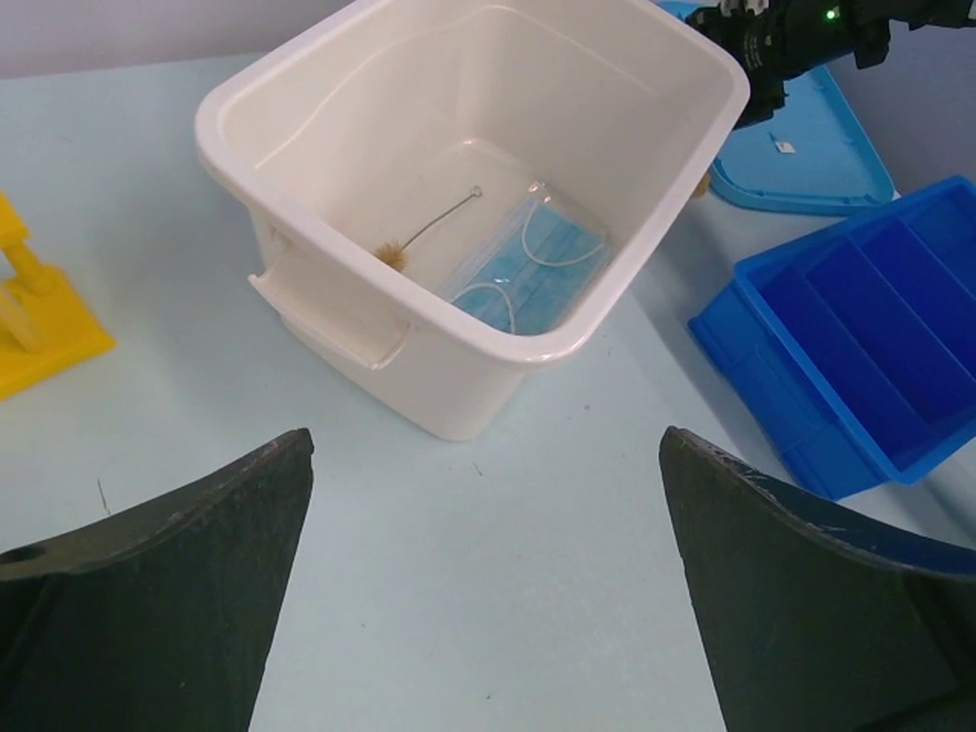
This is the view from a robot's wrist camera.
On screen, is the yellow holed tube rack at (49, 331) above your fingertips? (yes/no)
Yes
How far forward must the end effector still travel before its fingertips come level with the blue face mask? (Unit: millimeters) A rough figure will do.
322 mm
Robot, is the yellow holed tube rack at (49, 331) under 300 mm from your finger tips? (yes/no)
No
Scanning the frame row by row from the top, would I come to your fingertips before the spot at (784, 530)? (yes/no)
Yes
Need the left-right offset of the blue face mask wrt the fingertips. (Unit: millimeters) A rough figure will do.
42 mm right
